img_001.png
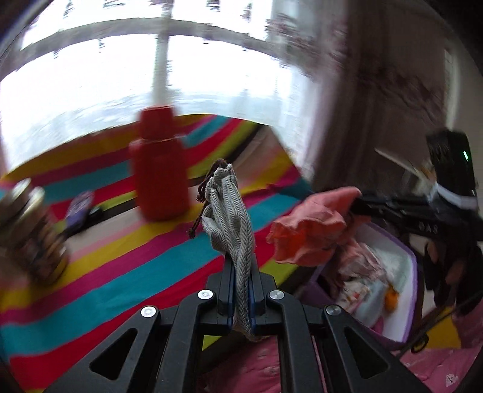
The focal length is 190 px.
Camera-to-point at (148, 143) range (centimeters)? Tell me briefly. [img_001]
The point at (148, 143) sits about 30.5 centimetres away.

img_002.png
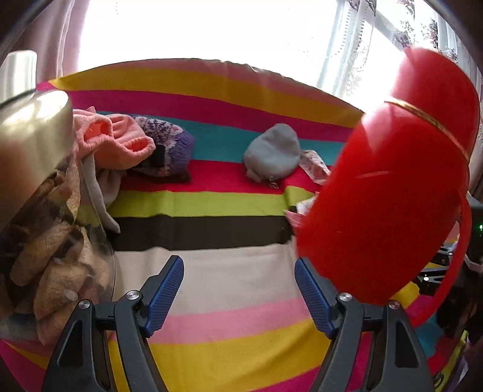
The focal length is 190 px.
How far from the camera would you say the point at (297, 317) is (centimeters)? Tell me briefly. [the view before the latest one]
The depth is 6.2 centimetres.

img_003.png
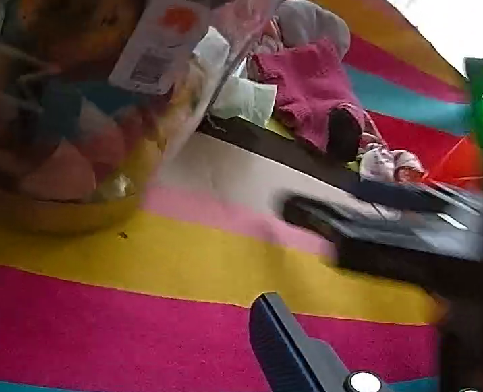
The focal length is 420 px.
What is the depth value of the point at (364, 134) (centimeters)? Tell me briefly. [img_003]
The camera is 40.8 centimetres from the point at (364, 134).

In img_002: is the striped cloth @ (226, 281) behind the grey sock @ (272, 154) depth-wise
no

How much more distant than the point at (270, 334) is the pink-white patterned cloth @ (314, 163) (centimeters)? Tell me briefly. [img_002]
It's 16.4 centimetres deeper.

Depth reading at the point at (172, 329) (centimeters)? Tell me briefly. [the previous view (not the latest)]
Depth: 9.8 centimetres.

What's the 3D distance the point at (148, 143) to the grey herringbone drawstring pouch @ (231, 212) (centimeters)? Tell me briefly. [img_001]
The distance is about 28.0 centimetres.

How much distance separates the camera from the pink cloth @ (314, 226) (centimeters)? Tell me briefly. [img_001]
The depth is 16.0 centimetres.

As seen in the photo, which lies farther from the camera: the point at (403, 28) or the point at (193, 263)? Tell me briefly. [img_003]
I think the point at (403, 28).

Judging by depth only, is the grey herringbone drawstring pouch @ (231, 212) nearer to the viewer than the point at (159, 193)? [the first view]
yes

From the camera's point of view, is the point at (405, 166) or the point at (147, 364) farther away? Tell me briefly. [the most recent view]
The point at (405, 166) is the more distant one.

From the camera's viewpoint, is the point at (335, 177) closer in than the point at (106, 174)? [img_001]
no

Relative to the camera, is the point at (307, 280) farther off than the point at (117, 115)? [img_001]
no

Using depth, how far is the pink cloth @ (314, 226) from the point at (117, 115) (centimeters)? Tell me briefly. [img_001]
I'd say 64.7 centimetres.

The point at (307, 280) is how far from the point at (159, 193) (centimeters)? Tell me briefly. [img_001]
Around 32.0 centimetres.

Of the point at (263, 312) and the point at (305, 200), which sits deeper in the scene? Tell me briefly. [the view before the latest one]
The point at (305, 200).

